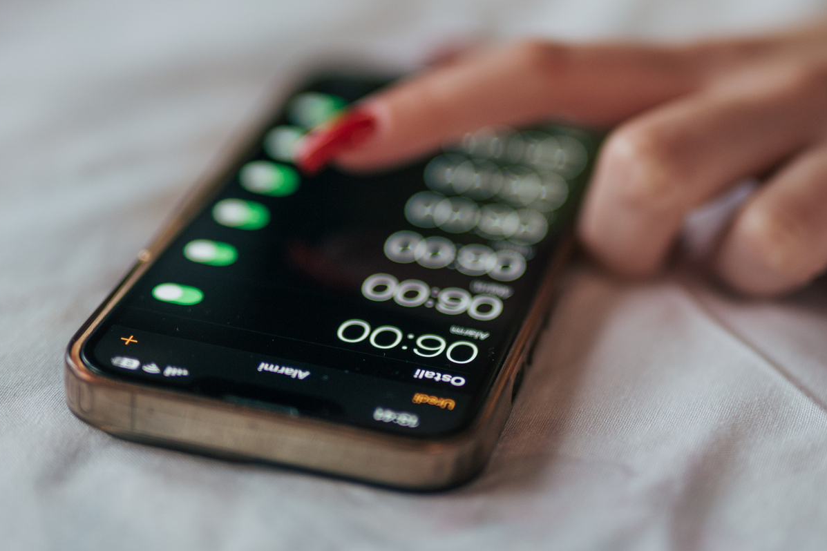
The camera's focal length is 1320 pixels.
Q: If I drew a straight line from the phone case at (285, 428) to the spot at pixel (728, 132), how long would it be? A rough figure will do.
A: 115 millimeters
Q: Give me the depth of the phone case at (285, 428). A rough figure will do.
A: 221 millimeters
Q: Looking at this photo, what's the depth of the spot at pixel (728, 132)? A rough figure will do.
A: 279 millimeters
